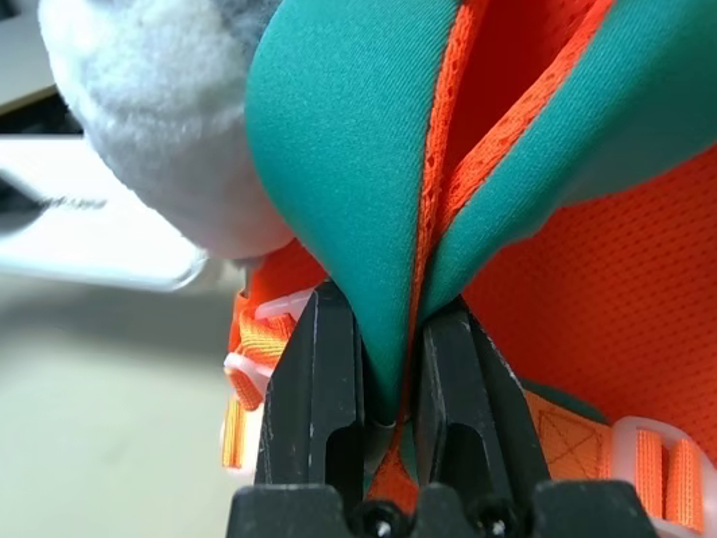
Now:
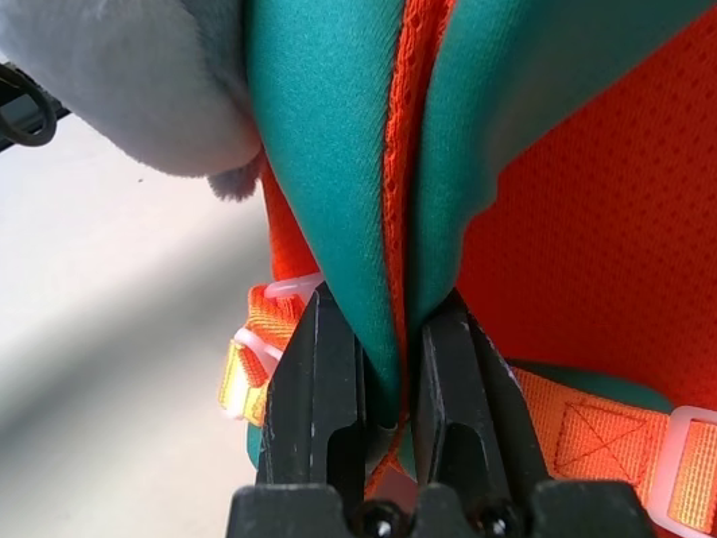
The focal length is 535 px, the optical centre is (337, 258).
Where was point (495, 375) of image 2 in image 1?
on the gripper
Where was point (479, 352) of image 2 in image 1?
on the gripper
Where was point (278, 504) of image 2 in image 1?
on the gripper
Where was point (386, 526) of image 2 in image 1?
on the gripper
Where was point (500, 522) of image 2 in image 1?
on the gripper
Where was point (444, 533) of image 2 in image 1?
on the gripper
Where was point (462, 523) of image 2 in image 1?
on the gripper
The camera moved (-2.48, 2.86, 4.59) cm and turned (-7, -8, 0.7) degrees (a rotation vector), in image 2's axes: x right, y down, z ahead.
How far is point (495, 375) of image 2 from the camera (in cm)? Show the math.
Match in image 1: it moves with the camera, so can't triangulate
Depth ≈ 8.9 cm
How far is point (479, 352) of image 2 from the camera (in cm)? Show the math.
Match in image 1: it moves with the camera, so can't triangulate
Depth ≈ 9.3 cm
